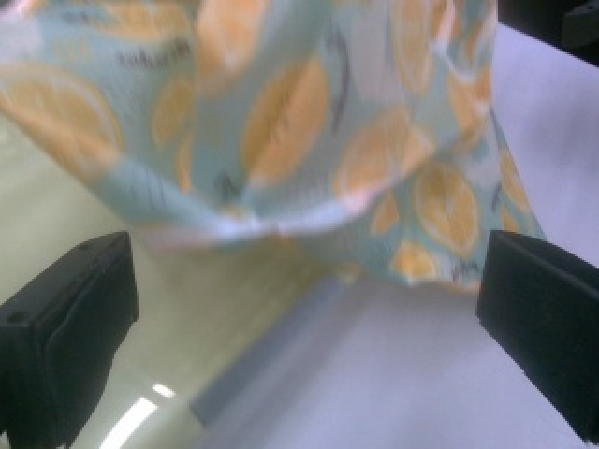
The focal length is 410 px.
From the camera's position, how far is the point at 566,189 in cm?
36.1

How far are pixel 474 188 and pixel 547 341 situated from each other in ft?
0.519

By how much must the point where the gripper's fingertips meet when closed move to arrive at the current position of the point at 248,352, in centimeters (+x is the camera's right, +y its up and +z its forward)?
(-3.1, -6.7, 11.9)

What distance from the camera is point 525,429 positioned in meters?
0.243

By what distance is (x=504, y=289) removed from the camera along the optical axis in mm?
88

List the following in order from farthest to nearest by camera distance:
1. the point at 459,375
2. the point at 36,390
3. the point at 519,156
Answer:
1. the point at 519,156
2. the point at 459,375
3. the point at 36,390

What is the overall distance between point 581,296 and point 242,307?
0.197 m

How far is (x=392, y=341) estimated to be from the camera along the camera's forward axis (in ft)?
0.837

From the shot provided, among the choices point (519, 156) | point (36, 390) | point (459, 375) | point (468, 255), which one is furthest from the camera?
point (519, 156)

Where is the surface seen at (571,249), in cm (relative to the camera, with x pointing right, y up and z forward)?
(20.7, -1.9, 32.6)

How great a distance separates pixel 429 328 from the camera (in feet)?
0.870

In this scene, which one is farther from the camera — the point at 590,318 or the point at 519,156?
the point at 519,156

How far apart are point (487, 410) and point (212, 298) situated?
174mm

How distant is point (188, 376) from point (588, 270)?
0.643ft

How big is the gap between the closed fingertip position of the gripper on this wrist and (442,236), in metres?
0.120

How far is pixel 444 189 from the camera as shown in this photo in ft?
0.698

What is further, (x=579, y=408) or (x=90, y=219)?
(x=90, y=219)

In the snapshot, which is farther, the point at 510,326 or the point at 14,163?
the point at 14,163

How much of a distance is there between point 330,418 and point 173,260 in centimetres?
13.1

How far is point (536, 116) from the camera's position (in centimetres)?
40.9

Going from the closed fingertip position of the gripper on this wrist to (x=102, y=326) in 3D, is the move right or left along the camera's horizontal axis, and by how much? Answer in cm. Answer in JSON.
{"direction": "left", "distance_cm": 3.8}

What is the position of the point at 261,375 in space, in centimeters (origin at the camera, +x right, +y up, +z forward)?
(-2.2, -8.5, 22.8)

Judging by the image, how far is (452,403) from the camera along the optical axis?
242 mm

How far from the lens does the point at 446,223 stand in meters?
0.213

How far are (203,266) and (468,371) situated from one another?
176 mm

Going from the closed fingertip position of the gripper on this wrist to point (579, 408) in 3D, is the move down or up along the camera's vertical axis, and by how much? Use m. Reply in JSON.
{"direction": "down", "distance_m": 0.023}

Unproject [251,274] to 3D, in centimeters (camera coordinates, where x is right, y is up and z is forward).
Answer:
(-3.1, -3.2, 25.9)
